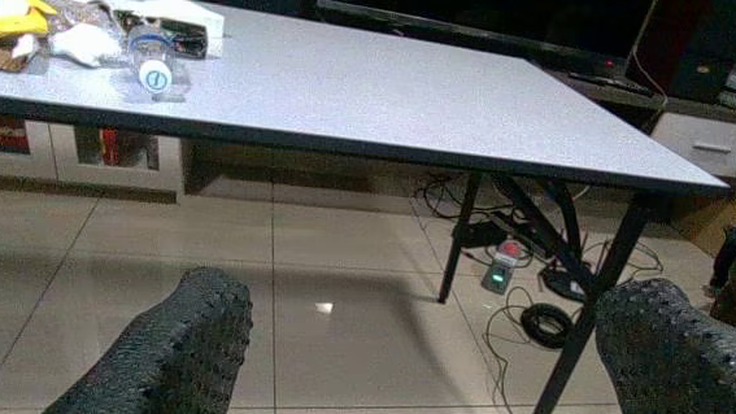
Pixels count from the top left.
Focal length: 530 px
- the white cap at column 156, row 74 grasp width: 0.032 meters.
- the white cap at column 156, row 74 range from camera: 0.542 meters.
